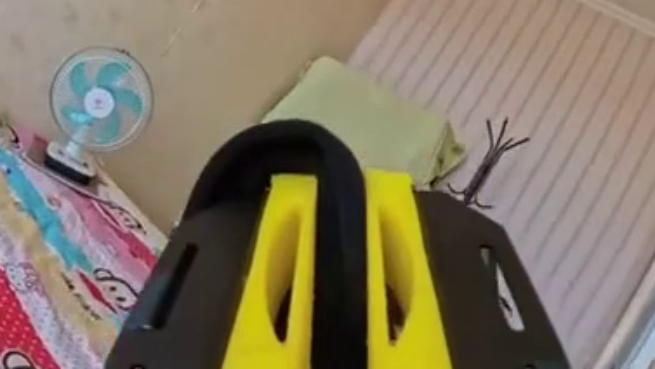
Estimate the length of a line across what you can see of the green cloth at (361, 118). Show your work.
Real size ≈ 95.0 cm
Opposite edges: (295, 87), (455, 163)
Size in the image = √((455 - 295)² + (163 - 87)²) = 177 px
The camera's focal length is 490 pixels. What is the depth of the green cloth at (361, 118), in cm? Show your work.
Distance from the camera = focal length × real size / size in the image = 490 × 95.0 / 177 = 263.0 cm
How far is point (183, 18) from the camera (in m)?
1.83
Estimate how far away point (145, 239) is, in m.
1.45
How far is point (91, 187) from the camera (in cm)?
152.0
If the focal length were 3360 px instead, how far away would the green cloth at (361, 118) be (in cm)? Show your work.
Distance from the camera = focal length × real size / size in the image = 3360 × 95.0 / 177 = 1803.4 cm
